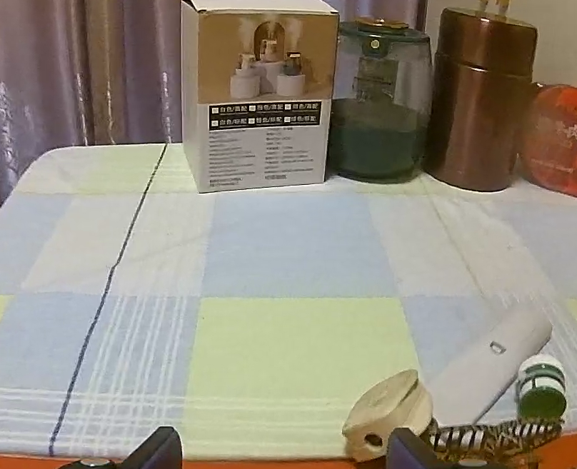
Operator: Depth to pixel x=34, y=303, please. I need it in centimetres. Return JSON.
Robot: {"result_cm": 36.5}
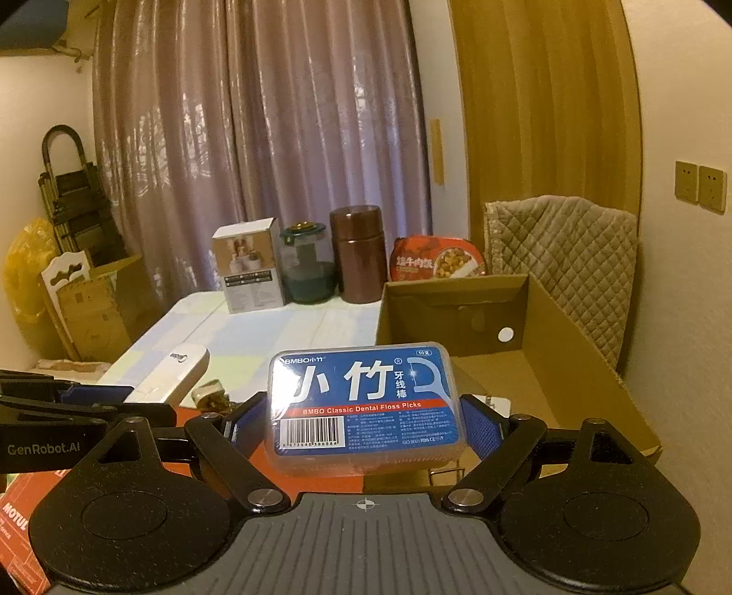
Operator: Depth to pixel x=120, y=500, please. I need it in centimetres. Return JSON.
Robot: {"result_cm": 4.6}
